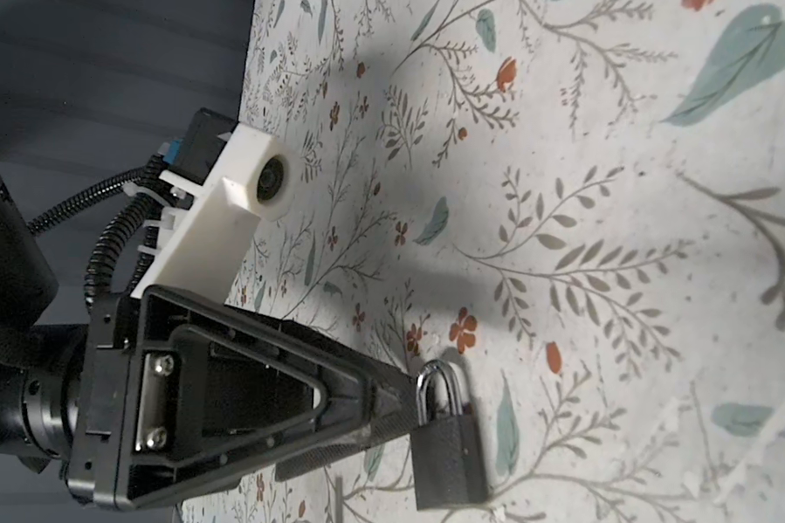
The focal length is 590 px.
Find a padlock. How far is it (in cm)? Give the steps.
Location: (447, 455)
Edges: (438, 361), (453, 508)
Size in pixels = sqrt((453 - 438)**2 + (508 - 361)**2) = 148 px
Physical size ~ 5.4 cm
Distance from the camera = focal length * physical size / size in pixels = 590 * 5.4 / 148 = 21.5 cm
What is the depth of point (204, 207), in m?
0.24
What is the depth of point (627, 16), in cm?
17.6
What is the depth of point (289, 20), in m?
0.51
